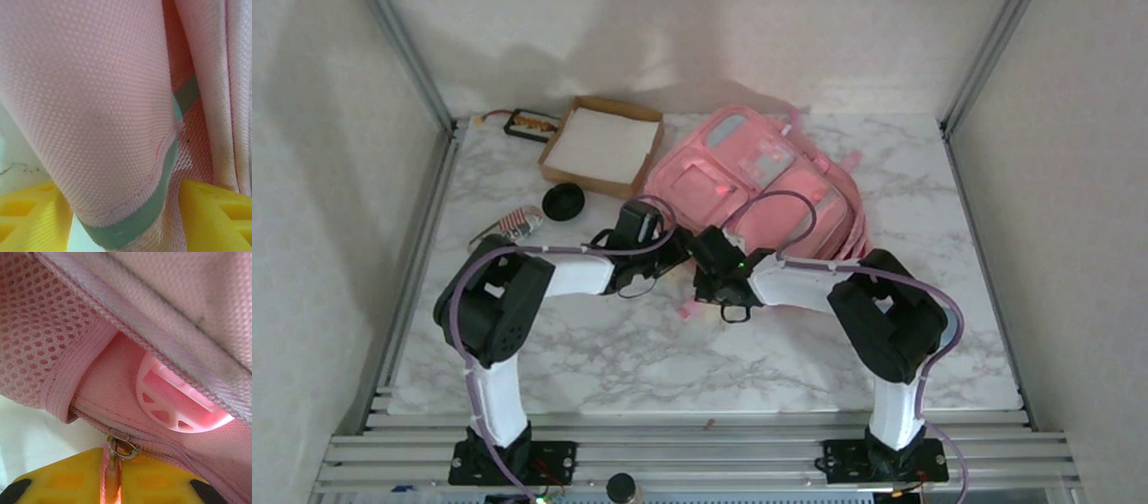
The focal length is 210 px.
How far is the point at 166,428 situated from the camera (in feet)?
0.278

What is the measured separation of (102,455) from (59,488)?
0.026 meters

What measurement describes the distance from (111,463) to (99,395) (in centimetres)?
2.7

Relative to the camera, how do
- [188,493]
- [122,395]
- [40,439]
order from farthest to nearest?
[40,439] > [122,395] > [188,493]

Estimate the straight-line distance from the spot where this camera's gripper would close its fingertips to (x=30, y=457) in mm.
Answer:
45

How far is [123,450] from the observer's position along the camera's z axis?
0.086 meters

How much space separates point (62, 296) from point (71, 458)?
62mm

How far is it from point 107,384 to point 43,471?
3.9 cm

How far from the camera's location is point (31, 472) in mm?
67

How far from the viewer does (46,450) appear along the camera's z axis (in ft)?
0.336

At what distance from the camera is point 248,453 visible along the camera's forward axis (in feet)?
0.279

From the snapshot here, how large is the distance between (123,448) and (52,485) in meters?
0.033

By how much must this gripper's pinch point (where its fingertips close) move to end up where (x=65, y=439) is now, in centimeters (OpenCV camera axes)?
(-2.3, -0.6, 0.8)

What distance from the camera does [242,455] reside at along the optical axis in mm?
86

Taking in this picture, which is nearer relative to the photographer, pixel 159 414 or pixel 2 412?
pixel 159 414

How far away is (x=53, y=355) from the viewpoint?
7.2 centimetres

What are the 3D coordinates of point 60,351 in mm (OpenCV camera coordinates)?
(-24, -9, 72)

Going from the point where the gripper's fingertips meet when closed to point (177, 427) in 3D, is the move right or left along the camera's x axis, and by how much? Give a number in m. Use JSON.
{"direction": "right", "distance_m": 0.025}

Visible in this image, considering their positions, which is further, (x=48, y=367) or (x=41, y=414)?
(x=41, y=414)

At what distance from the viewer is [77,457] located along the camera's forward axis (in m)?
0.079

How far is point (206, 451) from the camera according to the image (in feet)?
0.286

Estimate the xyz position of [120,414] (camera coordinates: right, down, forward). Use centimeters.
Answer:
(-0.2, 1.4, 8.3)

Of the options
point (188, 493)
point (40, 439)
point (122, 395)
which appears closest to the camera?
point (188, 493)

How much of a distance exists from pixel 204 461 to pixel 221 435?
0.045ft

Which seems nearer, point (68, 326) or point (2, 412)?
point (68, 326)

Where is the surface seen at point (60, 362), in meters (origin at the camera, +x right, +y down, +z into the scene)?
(-0.024, -0.006, 0.072)
